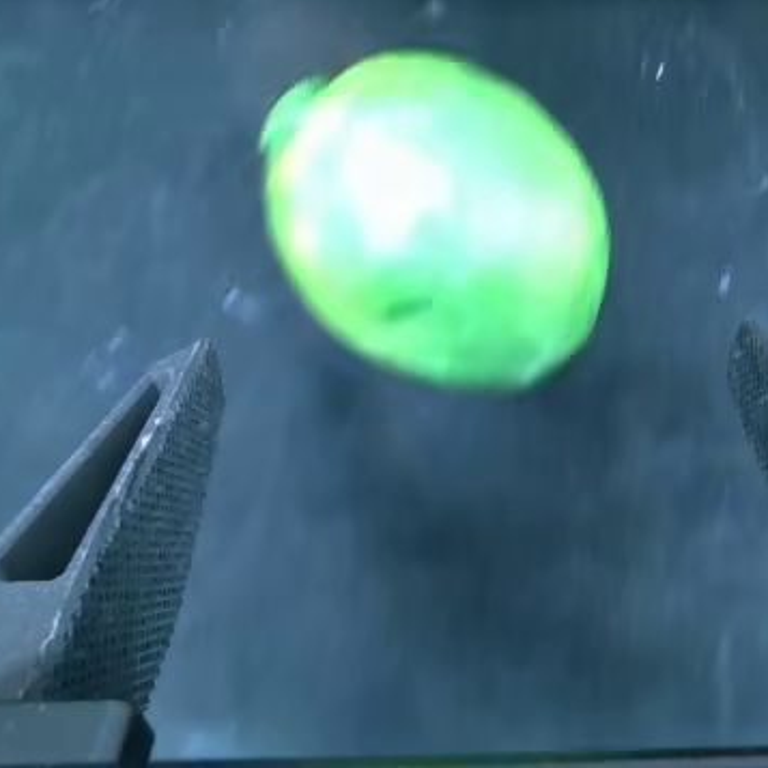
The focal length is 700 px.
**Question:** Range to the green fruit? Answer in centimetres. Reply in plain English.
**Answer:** The green fruit lies at roughly 12.7 cm from the camera.

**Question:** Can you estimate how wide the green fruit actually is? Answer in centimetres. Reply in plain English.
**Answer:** To grasp the green fruit, the gripper must open about 6.9 cm.

